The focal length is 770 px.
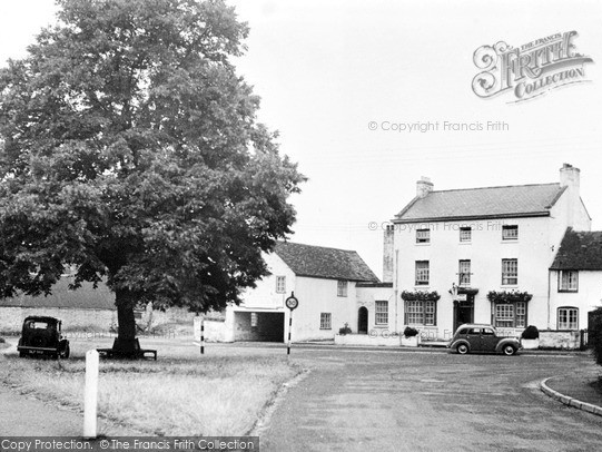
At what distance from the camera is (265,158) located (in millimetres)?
26204

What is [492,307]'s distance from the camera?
5052cm

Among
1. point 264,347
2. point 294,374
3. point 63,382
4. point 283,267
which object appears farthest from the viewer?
point 283,267

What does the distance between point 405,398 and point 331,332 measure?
40902 mm

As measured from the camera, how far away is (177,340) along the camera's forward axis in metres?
60.8

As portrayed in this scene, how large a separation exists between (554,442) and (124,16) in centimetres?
2107

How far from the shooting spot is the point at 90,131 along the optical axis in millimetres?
27445

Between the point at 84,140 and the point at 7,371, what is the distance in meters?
8.57

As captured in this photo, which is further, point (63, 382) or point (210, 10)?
point (210, 10)

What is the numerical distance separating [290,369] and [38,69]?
14070 mm

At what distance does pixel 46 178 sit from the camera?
83.7ft

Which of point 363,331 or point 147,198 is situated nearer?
point 147,198

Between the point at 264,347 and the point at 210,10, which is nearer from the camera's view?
the point at 210,10

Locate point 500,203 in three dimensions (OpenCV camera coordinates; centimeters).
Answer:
(1359, -156, 5244)

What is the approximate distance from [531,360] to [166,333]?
4503 cm

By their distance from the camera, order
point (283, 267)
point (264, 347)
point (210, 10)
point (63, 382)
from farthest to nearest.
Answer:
point (283, 267) → point (264, 347) → point (210, 10) → point (63, 382)

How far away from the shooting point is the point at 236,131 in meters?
28.5

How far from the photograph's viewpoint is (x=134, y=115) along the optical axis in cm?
2851

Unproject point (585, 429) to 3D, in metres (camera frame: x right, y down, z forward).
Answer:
(4.86, 3.47, 13.13)

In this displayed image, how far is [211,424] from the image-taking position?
37.9 feet

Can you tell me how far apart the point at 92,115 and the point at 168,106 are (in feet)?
9.08

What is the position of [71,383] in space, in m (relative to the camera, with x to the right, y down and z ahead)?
(-5.23, 3.59, 17.40)

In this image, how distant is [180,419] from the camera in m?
12.3
